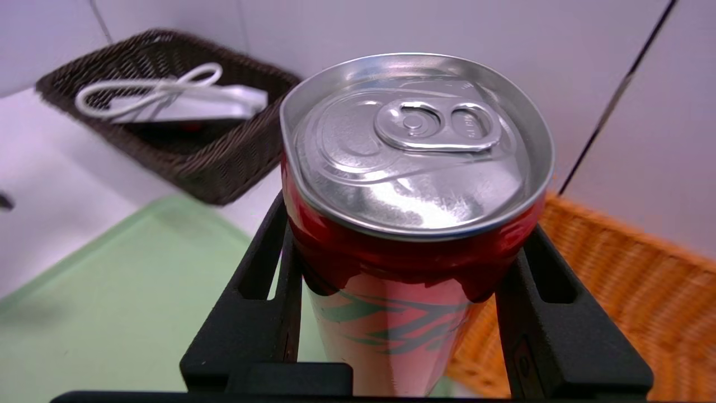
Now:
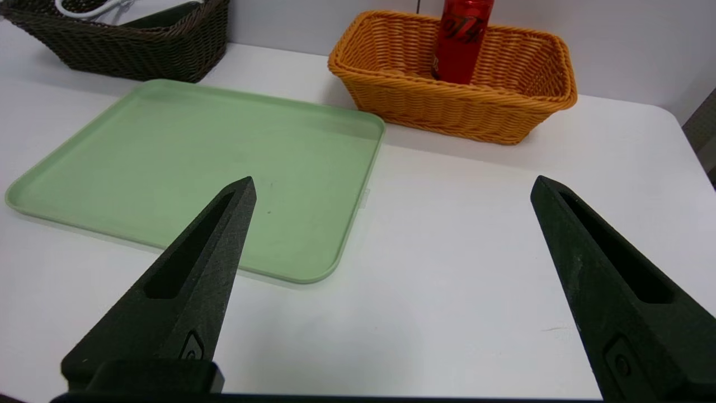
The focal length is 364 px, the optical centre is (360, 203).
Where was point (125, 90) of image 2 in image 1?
[145, 200]
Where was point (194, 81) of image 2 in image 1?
[225, 204]
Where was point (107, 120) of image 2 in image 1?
[98, 246]
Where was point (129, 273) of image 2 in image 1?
out of view
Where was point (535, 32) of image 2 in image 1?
out of view
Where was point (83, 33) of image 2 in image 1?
[103, 135]
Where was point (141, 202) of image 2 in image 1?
out of view
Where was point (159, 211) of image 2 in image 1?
out of view
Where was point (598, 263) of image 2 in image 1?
on the gripper
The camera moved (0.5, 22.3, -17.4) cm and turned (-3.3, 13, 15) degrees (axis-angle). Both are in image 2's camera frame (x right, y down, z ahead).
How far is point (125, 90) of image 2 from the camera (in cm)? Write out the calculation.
In image 1: (145, 200)
Lens distortion: small
Corrected for the turn = (145, 200) rotated by (3.3, -13, -15) degrees = (21, 255)
Parallax in y = 255 - 90 = 165 px
Pixels from centre = 255 - 203 = 52 px
Depth = (focal length * move down - pixels from centre * move ahead) / parallax = (364 * 22.3 - 52 * (-17.4)) / 165 = (8117.2 - (-904.8)) / 165 = 9022 / 165 = 54.7 cm
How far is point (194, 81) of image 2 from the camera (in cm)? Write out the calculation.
In image 1: (225, 204)
Lens distortion: small
Corrected for the turn = (225, 204) rotated by (3.3, -13, -15) degrees = (125, 233)
Parallax in y = 233 - 81 = 152 px
Pixels from centre = 233 - 203 = 30 px
Depth = (focal length * move down - pixels from centre * move ahead) / parallax = (364 * 22.3 - 30 * (-17.4)) / 152 = (8117.2 - (-522)) / 152 = 8639.2 / 152 = 56.8 cm
